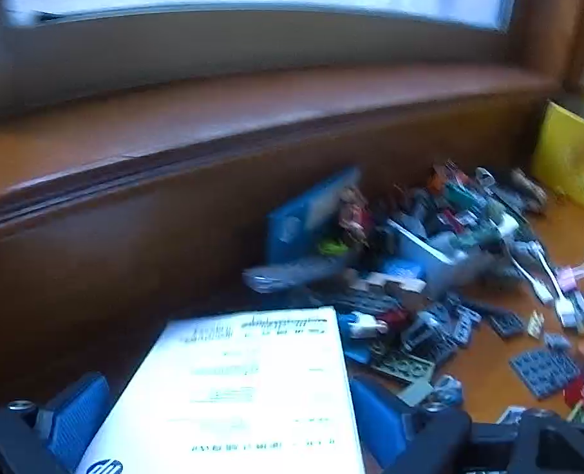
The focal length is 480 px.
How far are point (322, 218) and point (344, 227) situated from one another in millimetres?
18

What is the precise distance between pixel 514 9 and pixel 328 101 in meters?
0.511

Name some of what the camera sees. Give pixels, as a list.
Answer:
- white HP box [237, 404]

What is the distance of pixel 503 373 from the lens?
25.4 cm

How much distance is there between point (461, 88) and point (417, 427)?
1.279 ft

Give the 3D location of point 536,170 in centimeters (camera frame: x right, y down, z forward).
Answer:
(29.6, -8.3, 52.1)

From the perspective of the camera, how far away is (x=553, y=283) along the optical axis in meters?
0.337

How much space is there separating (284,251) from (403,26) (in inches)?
12.65

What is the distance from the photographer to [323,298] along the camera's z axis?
25.9 centimetres

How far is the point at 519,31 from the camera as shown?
0.638 m

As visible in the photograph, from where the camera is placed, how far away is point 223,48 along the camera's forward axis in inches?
12.44

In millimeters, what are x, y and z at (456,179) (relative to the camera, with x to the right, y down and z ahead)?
(132, -47, 367)

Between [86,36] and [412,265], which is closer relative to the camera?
[86,36]

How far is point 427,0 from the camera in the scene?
0.496 metres

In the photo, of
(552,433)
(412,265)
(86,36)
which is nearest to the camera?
(552,433)

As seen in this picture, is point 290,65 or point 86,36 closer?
point 86,36

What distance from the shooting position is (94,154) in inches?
7.64

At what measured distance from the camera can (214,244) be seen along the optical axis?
24.6cm
